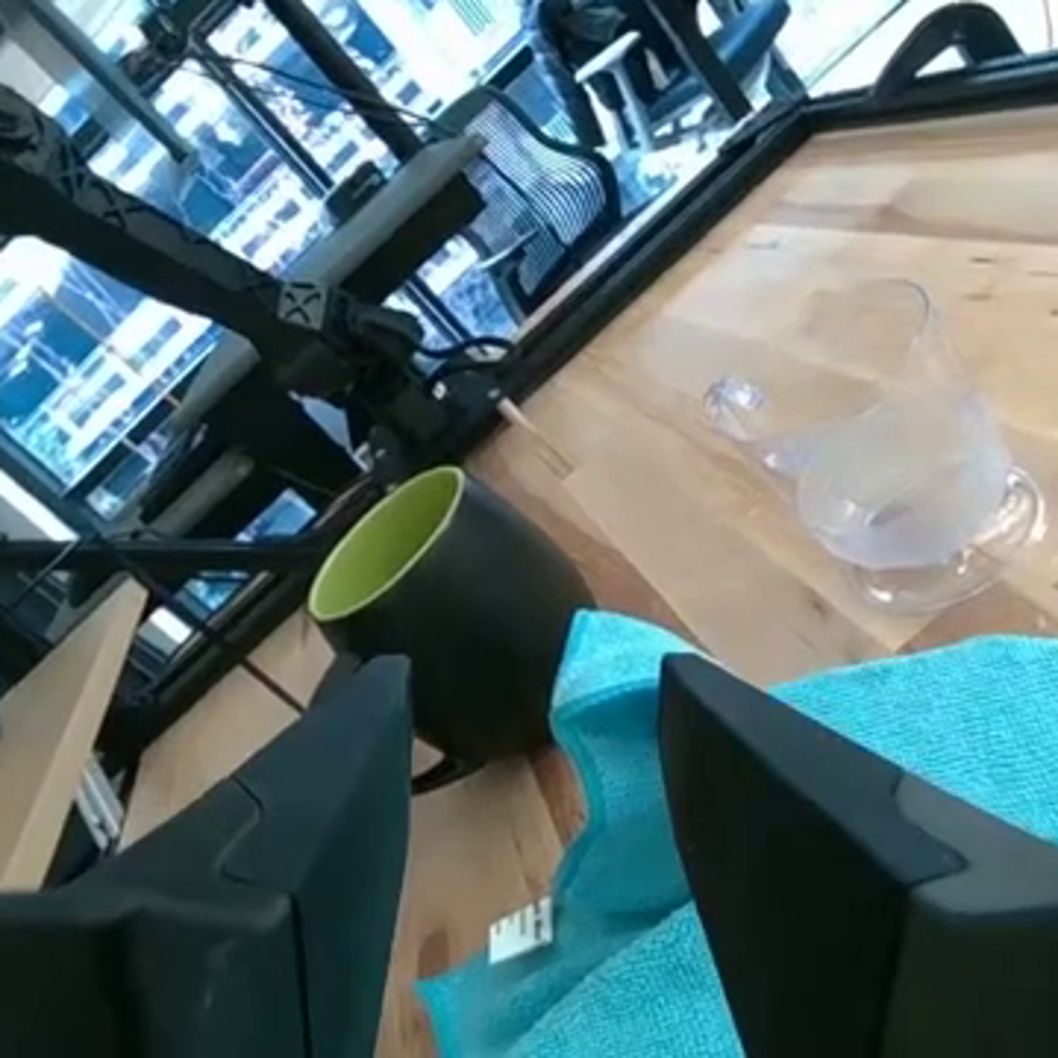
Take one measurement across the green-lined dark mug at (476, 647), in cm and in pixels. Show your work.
Physical size: about 12.7 cm
Edge pixels: (386, 497), (535, 744)
Size in pixels = sqrt((535 - 386)^2 + (744 - 497)^2) = 288 px
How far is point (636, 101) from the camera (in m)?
3.394
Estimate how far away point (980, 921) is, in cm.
5.4
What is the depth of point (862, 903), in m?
0.064
